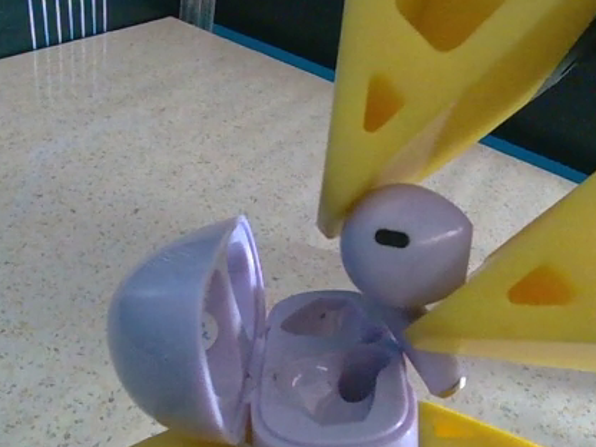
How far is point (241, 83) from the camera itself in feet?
2.284

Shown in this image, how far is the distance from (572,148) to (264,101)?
39.9cm

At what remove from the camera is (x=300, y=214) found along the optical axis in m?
0.498

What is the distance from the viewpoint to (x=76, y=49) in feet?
2.231

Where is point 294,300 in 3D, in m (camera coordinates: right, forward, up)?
(0.000, 0.092, -0.013)

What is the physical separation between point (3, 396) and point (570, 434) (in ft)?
1.134

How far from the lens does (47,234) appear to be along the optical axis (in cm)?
41.7

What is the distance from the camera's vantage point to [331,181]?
67mm

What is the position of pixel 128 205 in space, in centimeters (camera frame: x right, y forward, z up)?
(-13.7, 46.1, 1.4)

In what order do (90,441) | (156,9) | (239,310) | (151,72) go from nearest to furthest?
(239,310) < (90,441) < (151,72) < (156,9)

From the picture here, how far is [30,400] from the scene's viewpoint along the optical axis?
0.309m

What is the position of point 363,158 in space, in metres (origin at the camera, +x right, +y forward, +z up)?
(0.008, 0.065, 0.008)

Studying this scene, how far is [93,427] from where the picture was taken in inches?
11.91

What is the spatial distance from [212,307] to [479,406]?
334 mm

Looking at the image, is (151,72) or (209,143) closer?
(209,143)

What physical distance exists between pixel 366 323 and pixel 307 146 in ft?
1.715

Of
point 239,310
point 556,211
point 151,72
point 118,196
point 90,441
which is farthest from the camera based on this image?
point 151,72

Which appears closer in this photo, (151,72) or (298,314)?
(298,314)

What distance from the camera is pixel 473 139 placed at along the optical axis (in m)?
0.094

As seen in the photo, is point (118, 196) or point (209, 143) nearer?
point (118, 196)

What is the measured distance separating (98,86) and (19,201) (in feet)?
0.714

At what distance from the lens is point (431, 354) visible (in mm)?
74

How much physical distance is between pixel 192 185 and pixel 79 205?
0.096 metres
